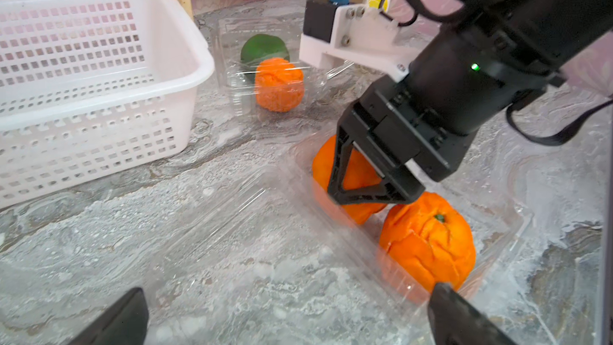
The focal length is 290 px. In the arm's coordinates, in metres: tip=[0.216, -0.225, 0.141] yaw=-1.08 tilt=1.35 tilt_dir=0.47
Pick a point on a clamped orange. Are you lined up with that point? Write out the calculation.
Clamped orange: pixel (357, 173)
Spot straight below the gripper: below the image
Offset right in the image ≈ 0.055 m
Offset up in the image ≈ 0.108 m
Image right, in the arm's axes = (cos(yaw), sin(yaw)) = (cos(-1.08), sin(-1.08)) = (0.471, -0.882)
Image up, in the arm's axes = (-sin(yaw), cos(yaw)) = (0.882, 0.471)
Move = offset right · image right + offset up · image up = 0.055 · (0.471, -0.882) + 0.108 · (0.882, 0.471) = (0.121, 0.002) m
New position = tip + move = (0.216, -0.225) + (0.121, 0.002) = (0.337, -0.223) m
Length of the move = √(0.121² + 0.002²) = 0.121 m
Lined up (within 0.02 m)? 0.121 ≥ 0.02, so no
